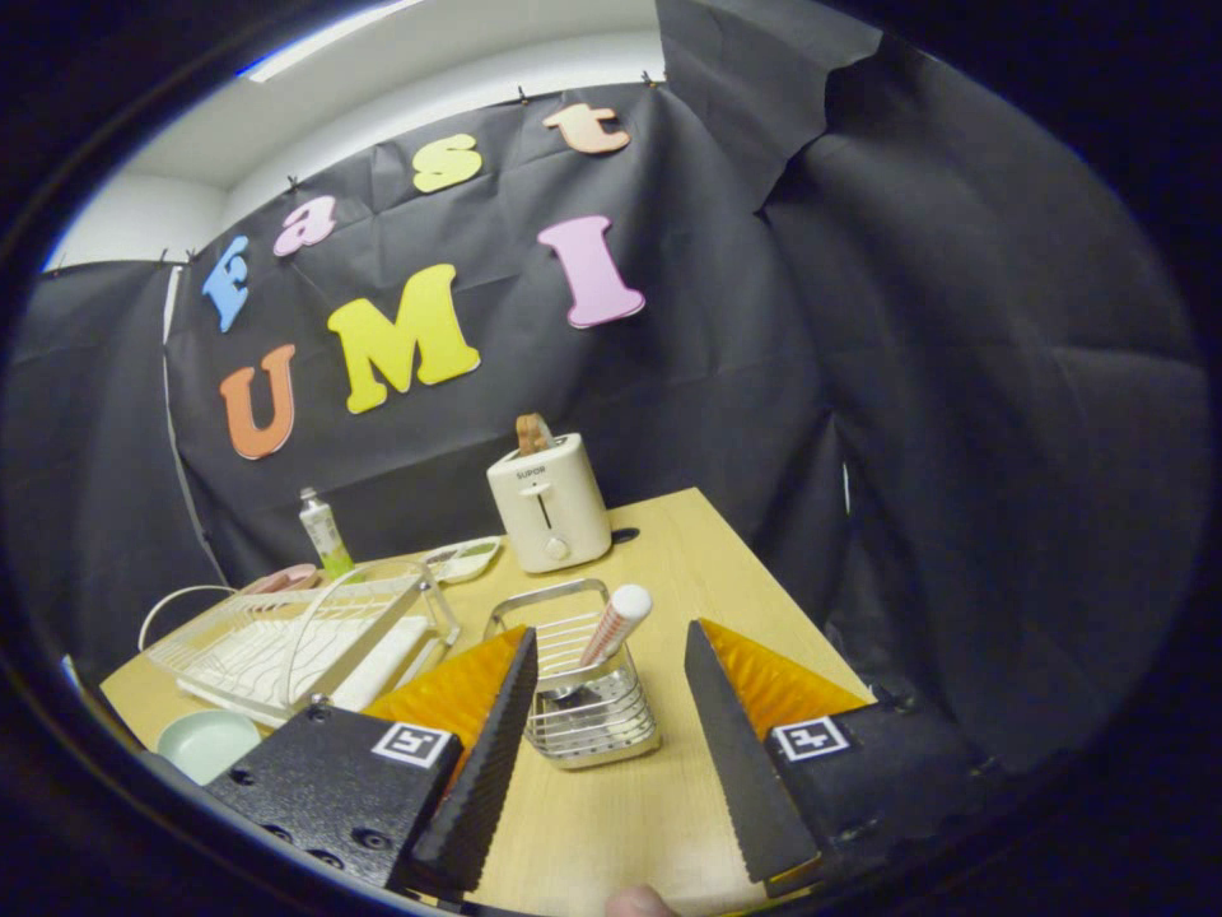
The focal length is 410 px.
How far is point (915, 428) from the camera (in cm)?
50.7
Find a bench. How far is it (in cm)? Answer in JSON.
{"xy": [677, 559], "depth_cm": 42.3}
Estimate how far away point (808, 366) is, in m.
0.777
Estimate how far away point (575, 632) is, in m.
0.333
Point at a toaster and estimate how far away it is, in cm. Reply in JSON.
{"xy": [549, 502], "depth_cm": 47.8}
